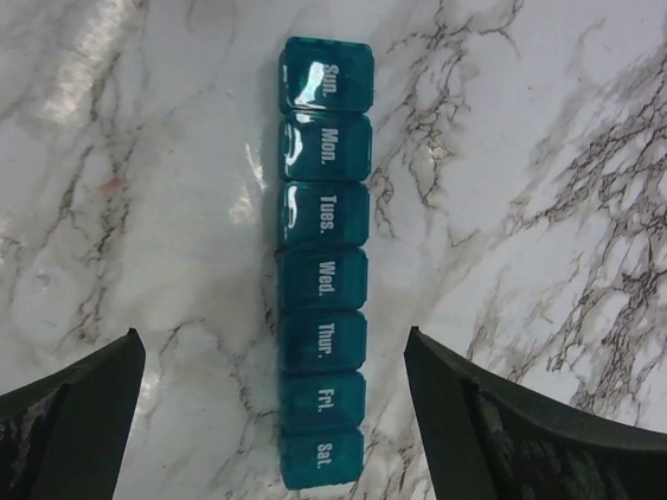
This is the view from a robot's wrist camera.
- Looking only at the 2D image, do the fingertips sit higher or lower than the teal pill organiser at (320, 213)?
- Lower.
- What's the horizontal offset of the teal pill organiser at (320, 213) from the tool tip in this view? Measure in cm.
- Right 1.9 centimetres.
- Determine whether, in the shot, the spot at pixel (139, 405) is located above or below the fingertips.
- Below.
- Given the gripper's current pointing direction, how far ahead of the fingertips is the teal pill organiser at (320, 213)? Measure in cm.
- 7.2 centimetres.
